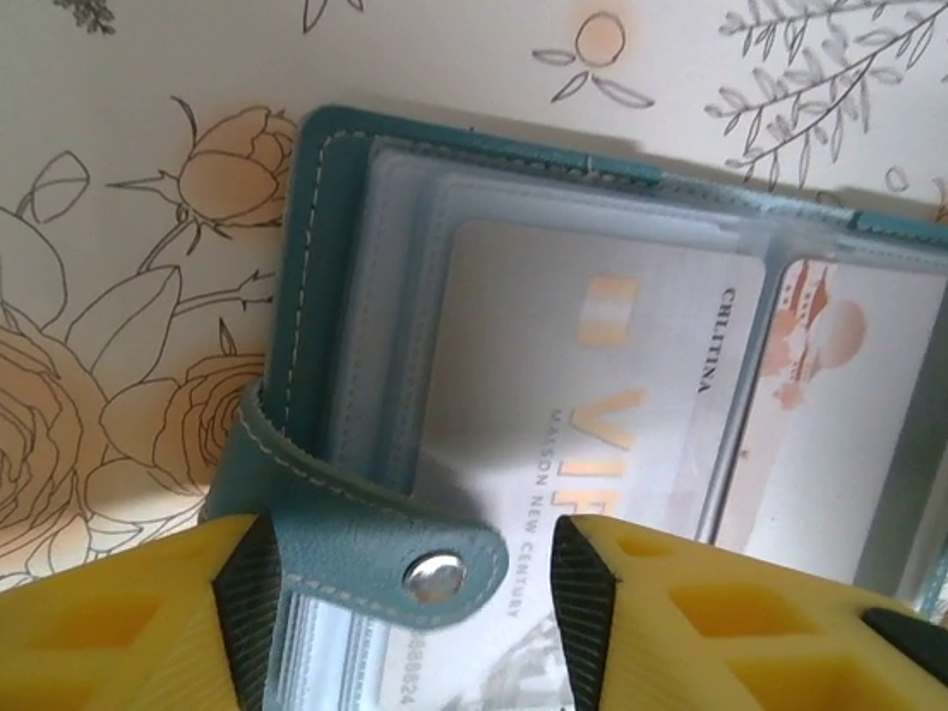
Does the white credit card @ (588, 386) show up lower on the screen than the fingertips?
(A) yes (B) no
B
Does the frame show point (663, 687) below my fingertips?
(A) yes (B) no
A
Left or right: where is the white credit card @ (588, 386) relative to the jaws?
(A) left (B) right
B
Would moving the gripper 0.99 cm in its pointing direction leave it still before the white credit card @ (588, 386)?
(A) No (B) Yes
B
